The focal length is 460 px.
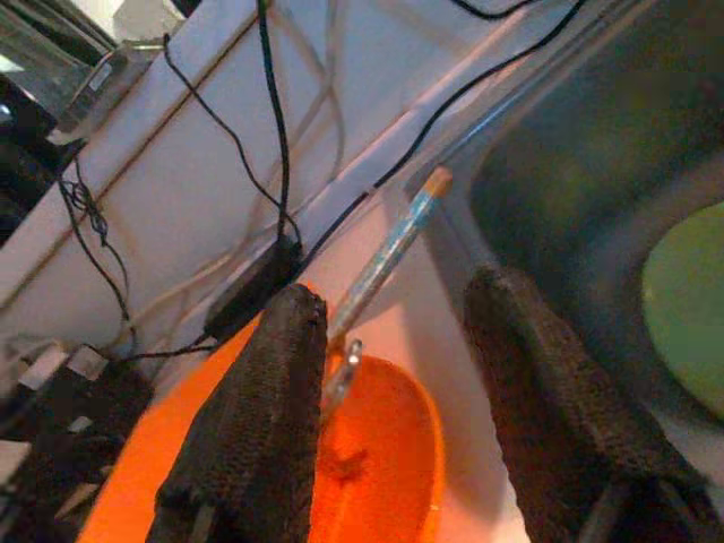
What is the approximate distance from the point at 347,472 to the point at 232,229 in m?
0.356

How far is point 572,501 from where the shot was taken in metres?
0.063

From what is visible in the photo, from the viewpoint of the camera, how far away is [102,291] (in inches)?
21.80

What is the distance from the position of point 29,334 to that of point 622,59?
712 millimetres

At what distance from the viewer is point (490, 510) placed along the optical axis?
0.535 feet

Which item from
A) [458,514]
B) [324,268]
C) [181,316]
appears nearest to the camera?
[458,514]

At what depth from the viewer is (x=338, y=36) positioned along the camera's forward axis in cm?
42.3

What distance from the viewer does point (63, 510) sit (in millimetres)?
394

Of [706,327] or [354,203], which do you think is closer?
[706,327]

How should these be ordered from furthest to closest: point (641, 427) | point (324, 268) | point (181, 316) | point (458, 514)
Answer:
point (181, 316) > point (324, 268) > point (458, 514) > point (641, 427)

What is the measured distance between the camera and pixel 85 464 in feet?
1.625

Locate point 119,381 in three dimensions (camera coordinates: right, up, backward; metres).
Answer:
(-0.290, -0.129, -0.547)

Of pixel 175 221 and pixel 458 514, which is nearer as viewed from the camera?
pixel 458 514

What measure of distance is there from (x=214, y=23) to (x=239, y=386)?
429 mm

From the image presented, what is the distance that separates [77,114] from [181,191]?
0.116 meters

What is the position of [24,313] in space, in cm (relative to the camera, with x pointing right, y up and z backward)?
(-41.9, -5.1, -56.9)

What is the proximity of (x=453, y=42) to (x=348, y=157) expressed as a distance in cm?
15.1

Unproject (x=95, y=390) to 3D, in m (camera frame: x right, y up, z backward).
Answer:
(-0.305, -0.134, -0.524)

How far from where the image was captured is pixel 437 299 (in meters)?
0.286

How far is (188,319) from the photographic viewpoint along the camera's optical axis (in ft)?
1.879

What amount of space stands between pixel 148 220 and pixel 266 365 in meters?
0.493

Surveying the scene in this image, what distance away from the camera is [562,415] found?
0.063 m

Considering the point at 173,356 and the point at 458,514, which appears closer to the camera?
the point at 458,514
